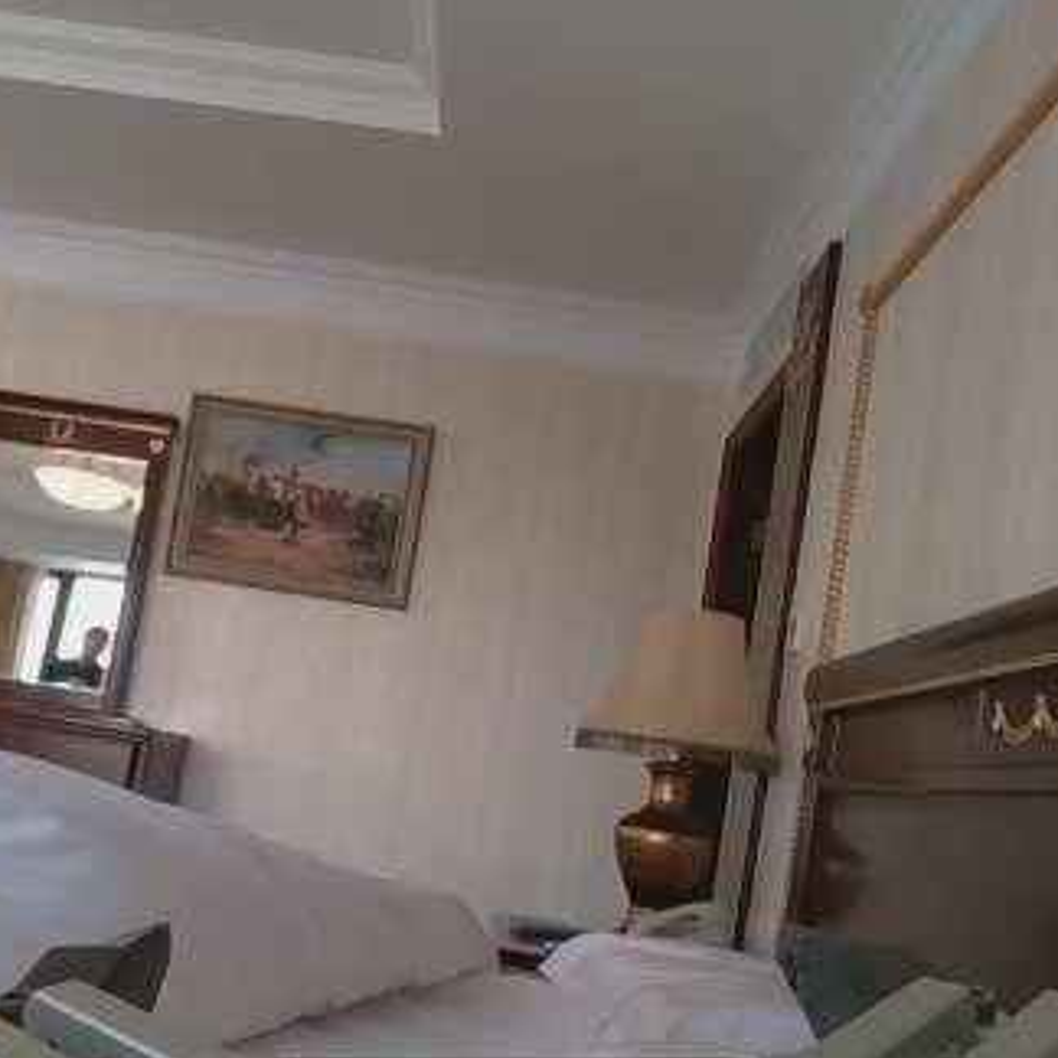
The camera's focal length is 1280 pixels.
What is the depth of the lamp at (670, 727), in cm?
269.4
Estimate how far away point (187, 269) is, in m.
4.16
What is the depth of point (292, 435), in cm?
409.2
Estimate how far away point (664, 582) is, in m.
4.02
